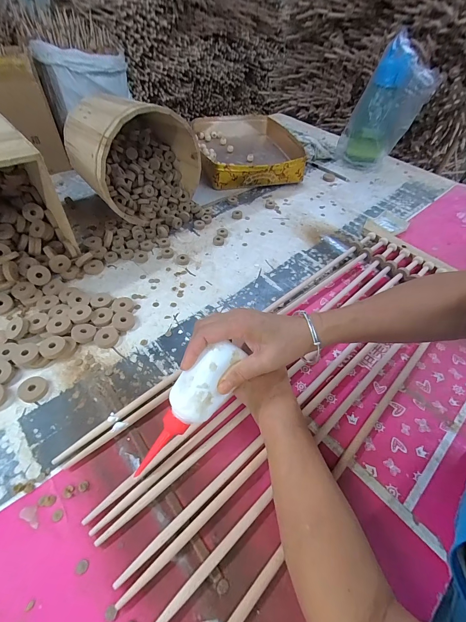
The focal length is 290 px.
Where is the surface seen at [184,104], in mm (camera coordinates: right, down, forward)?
(-398, -1688, 2365)

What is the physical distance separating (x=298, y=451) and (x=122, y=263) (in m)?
0.471

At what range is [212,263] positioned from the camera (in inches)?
23.43

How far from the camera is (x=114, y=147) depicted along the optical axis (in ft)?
2.054

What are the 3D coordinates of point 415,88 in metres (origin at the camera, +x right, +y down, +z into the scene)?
(0.427, -0.519, 0.676)

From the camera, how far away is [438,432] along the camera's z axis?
390mm

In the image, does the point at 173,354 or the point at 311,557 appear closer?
the point at 311,557

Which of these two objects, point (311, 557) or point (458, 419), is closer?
point (311, 557)

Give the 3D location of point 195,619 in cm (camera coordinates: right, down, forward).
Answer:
(-3.5, 28.5, 26.7)

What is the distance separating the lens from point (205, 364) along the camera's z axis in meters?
0.316

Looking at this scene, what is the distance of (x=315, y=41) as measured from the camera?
136.1 cm

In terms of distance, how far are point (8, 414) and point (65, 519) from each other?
0.525ft

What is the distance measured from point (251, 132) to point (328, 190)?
378 mm

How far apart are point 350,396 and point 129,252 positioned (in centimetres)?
49.0

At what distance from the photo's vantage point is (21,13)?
71.52 inches

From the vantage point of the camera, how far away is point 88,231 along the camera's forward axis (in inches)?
25.45

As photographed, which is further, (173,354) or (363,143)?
(363,143)

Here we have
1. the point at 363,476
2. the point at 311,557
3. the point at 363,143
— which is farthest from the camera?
the point at 363,143

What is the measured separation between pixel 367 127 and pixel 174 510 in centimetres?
98.9

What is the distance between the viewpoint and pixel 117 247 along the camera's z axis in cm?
59.9

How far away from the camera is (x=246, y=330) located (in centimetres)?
31.2

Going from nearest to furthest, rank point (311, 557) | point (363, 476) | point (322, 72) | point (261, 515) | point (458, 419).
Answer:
point (311, 557), point (261, 515), point (363, 476), point (458, 419), point (322, 72)
